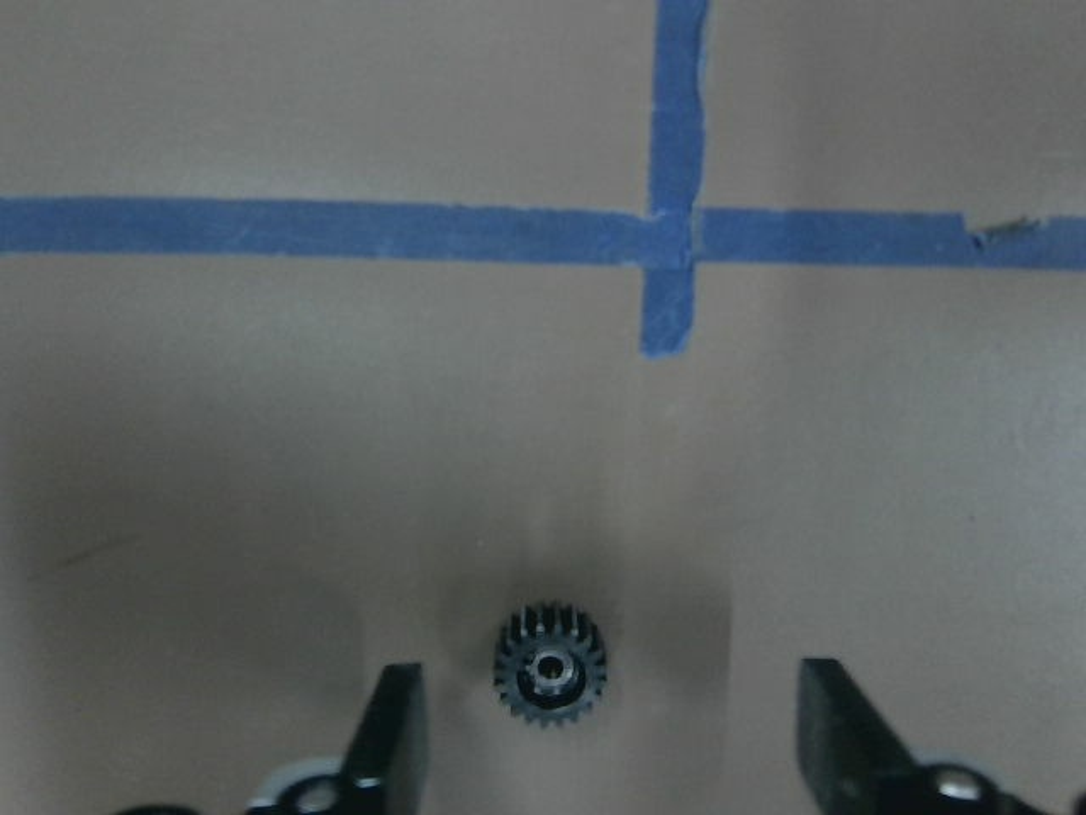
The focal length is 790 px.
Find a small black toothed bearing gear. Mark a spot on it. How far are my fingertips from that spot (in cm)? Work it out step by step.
Where the fingertips would meet: pixel (608, 692), depth ≈ 16.0 cm
Small black toothed bearing gear: pixel (548, 652), depth ≈ 15.3 cm
Ahead = object depth - fingertip depth = 15.3 - 16.0 = -0.7 cm
Right of the fingertips ≈ -1.2 cm
Down from the fingertips ≈ -1.0 cm
Straight-line distance = sqrt(ahead^2 + right^2 + down^2) = sqrt((-0.7)^2 + (-1.2)^2 + (-1.0)^2) = 1.7 cm
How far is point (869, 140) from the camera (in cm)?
14.3
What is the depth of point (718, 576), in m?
0.157
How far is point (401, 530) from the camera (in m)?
0.153
